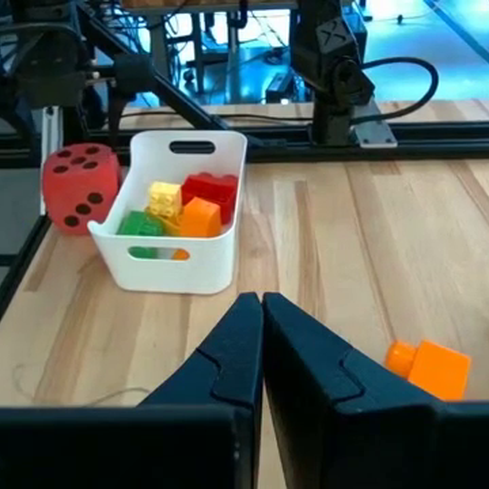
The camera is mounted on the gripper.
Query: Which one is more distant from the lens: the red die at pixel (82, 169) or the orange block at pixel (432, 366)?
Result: the red die
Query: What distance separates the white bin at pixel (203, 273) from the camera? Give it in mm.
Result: 418 mm
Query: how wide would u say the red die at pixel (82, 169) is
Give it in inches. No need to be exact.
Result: 3 in
